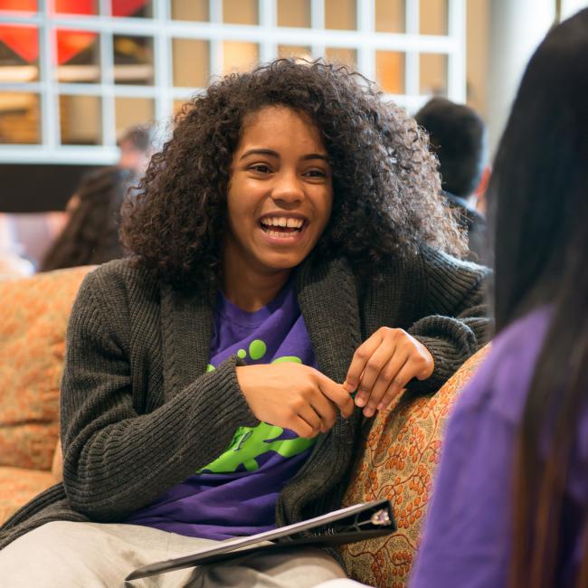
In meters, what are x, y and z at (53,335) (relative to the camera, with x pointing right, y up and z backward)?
(-0.57, -0.10, -2.17)

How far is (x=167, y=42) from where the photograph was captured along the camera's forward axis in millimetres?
6664

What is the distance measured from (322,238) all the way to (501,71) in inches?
213

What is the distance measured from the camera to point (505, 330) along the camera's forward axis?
0.68 metres

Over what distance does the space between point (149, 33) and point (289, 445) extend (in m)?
5.66

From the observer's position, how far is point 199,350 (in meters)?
1.52

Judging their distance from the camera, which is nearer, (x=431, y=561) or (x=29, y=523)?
(x=431, y=561)

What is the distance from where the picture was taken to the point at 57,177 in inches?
253

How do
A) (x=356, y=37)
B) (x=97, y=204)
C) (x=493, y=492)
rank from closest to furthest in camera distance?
1. (x=493, y=492)
2. (x=97, y=204)
3. (x=356, y=37)

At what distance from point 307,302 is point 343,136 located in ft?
0.97

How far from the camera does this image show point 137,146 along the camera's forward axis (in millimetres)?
4082

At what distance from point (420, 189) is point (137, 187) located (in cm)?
55

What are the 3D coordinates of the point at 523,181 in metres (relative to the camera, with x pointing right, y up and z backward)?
(0.17, 0.08, -0.67)

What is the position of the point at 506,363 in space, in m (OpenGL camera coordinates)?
(0.15, -0.05, -0.63)

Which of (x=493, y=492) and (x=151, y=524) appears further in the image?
(x=151, y=524)

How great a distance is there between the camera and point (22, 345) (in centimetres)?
219

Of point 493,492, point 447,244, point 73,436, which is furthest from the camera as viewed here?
point 447,244

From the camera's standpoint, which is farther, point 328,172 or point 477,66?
point 477,66

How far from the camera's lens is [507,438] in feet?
2.01

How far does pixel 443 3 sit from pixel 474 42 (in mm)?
398

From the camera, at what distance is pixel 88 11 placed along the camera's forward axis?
21.5ft

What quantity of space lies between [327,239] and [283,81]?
0.29m

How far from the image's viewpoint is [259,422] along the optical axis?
4.46ft
